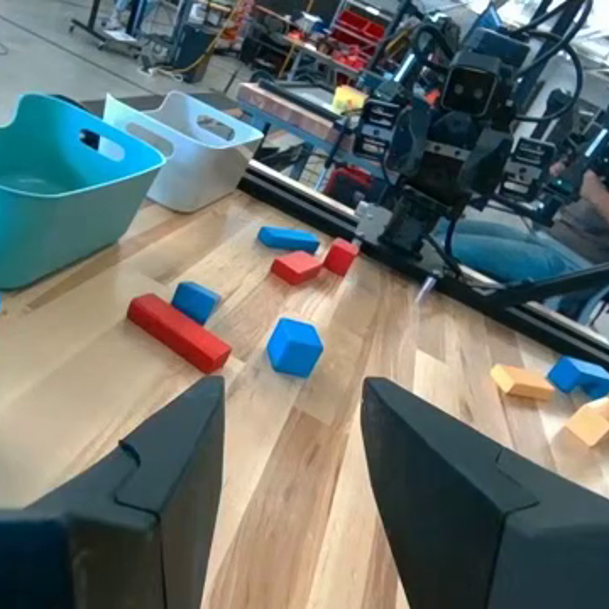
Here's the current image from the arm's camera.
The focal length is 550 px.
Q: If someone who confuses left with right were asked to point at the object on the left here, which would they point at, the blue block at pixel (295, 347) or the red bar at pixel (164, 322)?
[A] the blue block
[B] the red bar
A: [A] the blue block
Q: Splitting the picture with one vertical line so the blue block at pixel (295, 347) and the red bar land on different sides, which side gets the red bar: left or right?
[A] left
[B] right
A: [A] left
